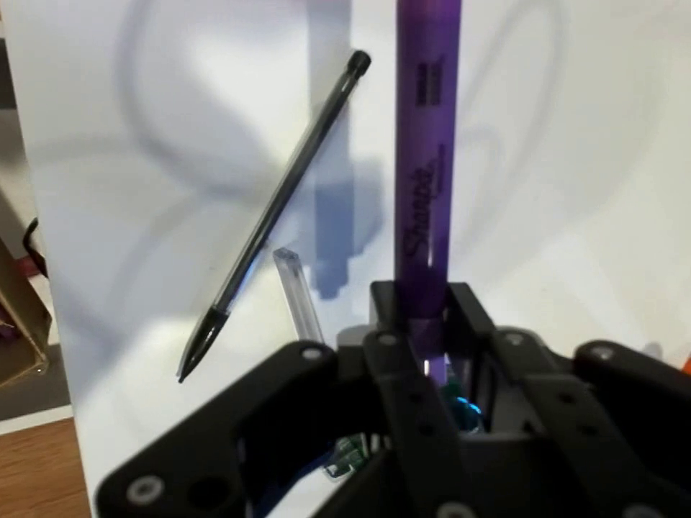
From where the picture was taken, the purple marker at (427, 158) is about 145 mm away.
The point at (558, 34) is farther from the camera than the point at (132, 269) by 68 mm.
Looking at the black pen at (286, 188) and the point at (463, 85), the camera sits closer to the black pen at (286, 188).
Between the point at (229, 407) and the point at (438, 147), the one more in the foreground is the point at (229, 407).
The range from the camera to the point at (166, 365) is 201 mm.
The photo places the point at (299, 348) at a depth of 121 mm.
